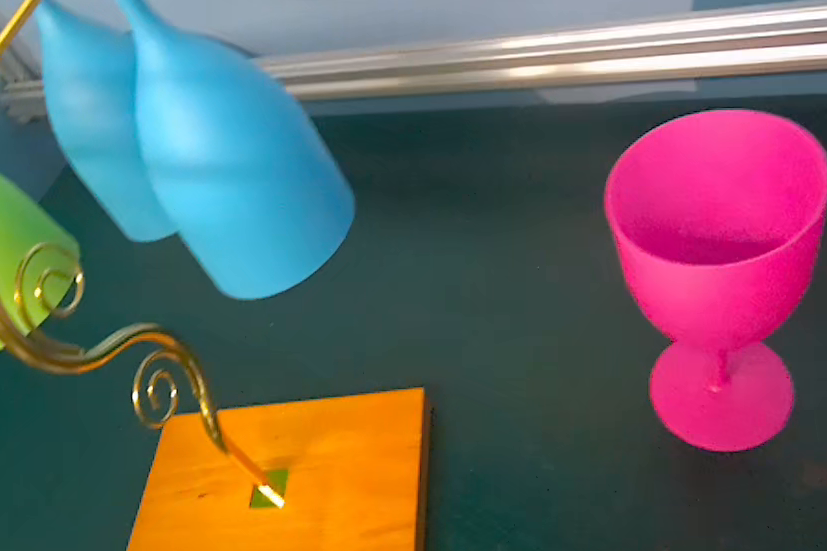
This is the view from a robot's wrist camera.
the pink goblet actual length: 0.181m
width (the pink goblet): 0.075m
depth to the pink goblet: 0.322m
